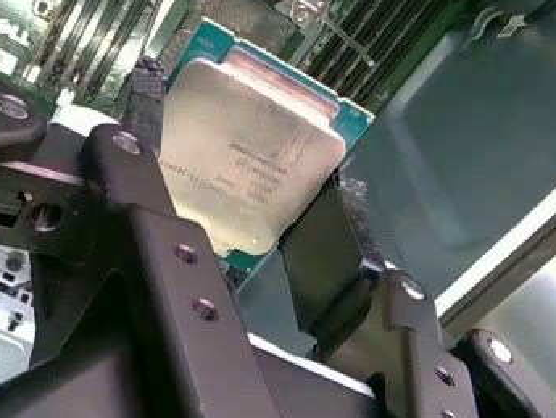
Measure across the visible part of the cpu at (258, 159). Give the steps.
True size ≈ 4.4 cm
Edges: (164, 93), (313, 198)
Apparent size = √((313 - 164)² + (198 - 93)²) = 182 px
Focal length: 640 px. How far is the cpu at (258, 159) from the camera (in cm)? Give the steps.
Distance from the camera = focal length · true size / apparent size = 640 · 4.4 / 182 = 15.5 cm
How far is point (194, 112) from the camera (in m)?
0.146
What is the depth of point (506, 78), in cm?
26.5
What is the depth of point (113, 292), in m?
0.090
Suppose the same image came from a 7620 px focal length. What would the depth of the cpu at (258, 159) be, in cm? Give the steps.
Distance from the camera = focal length · true size / apparent size = 7620 · 4.4 / 182 = 184.2 cm
